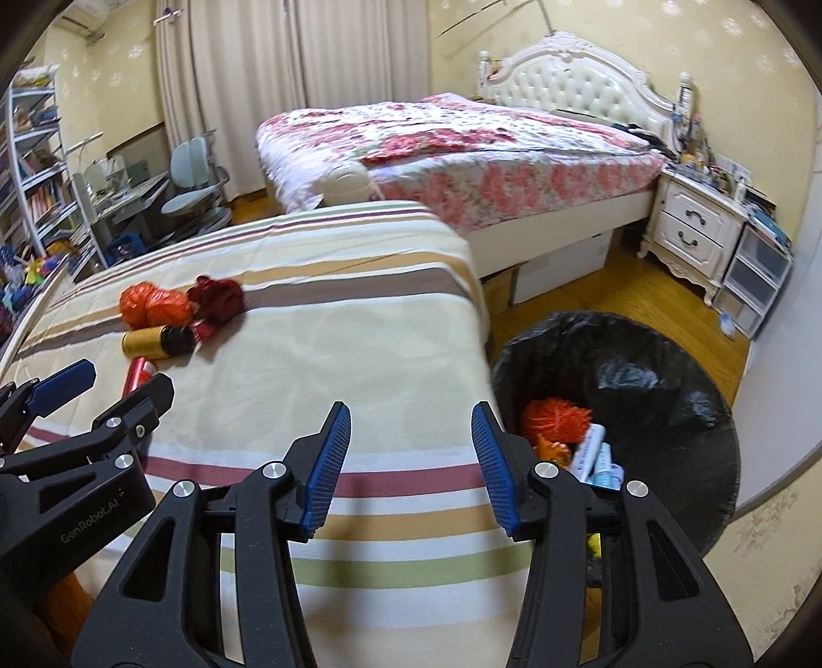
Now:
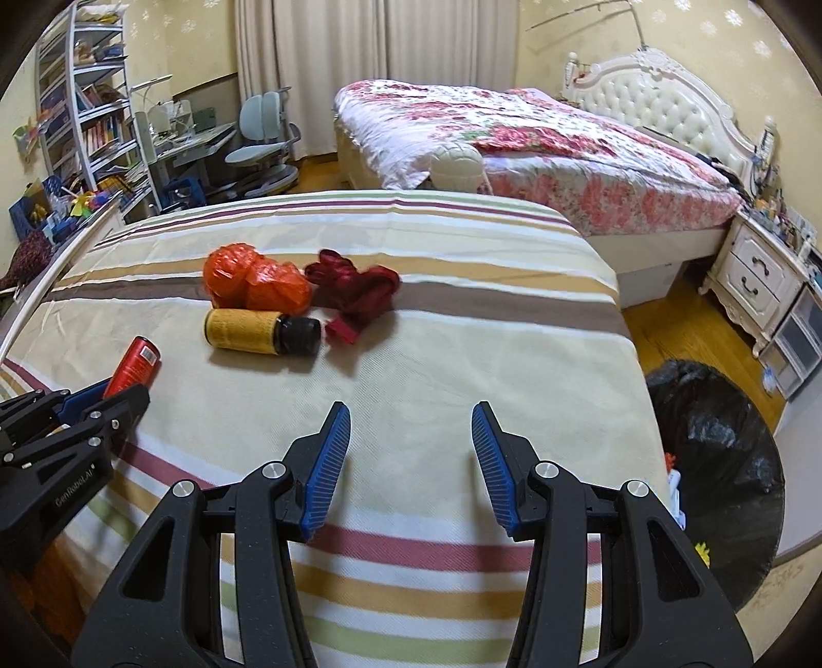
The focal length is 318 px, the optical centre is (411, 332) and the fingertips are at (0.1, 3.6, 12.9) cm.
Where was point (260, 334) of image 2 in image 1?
[153, 343]
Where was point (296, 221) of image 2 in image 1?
[195, 259]
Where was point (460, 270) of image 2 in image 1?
[304, 271]
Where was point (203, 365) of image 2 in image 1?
[125, 375]
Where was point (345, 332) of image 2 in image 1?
[204, 330]
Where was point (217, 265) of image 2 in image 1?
[126, 299]
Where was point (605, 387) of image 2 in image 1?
[415, 339]
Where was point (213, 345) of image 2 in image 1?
[130, 358]
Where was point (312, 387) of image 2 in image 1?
[186, 374]
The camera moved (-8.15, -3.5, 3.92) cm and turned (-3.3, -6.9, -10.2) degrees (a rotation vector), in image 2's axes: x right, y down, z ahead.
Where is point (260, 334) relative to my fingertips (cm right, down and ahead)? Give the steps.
Same point in image 1: (153, 343)
Lens distortion: too large to triangulate
Depth ≈ 15.2 cm
Right of the camera ≈ -7.9 cm
Down from the camera ≈ 0.1 cm
From the fingertips = (right, down, depth) - fingertips = (-7.9, 0.1, 15.2) - (0.1, 3.6, 12.9) = (-8.0, -3.5, 2.3) cm
Between the fingers? no
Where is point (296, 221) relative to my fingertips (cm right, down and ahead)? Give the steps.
Same point in image 1: (195, 259)
Lens distortion: too large to triangulate
Depth ≈ 28.3 cm
Right of the camera ≈ -11.3 cm
Down from the camera ≈ -10.8 cm
From the fingertips = (right, down, depth) - fingertips = (-11.3, -10.8, 28.3) - (0.1, 3.6, 12.9) = (-11.4, -14.4, 15.4) cm
Between the fingers? no
